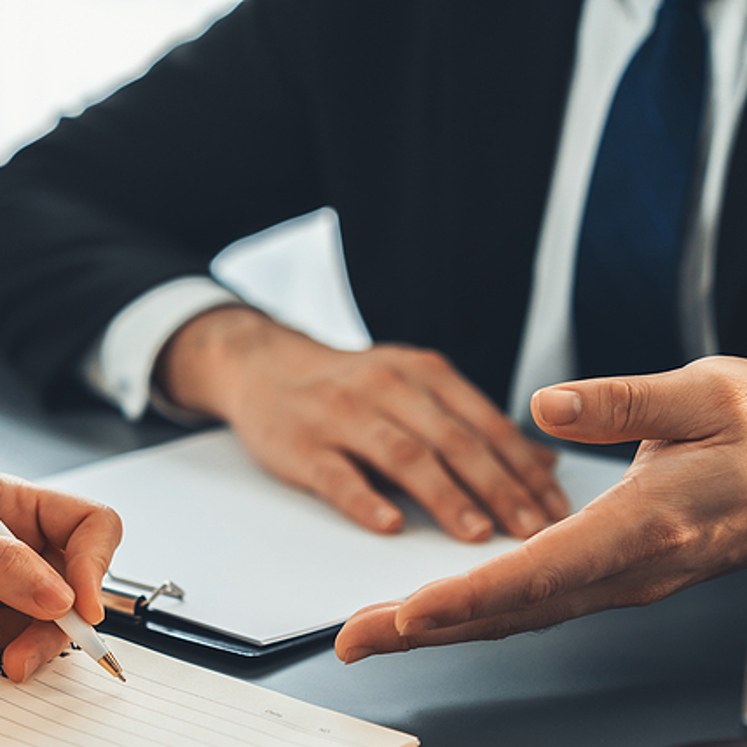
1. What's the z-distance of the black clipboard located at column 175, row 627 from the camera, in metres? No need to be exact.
about 0.84m
